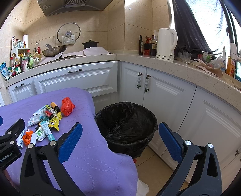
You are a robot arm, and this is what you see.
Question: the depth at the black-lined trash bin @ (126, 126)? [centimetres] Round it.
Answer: 50

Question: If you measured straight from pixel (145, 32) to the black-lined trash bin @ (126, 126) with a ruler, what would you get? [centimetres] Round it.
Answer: 108

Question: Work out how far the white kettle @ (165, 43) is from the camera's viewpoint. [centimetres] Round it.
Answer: 56

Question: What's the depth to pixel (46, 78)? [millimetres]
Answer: 555

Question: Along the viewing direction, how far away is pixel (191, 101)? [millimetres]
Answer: 353

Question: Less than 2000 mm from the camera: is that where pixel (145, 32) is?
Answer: yes

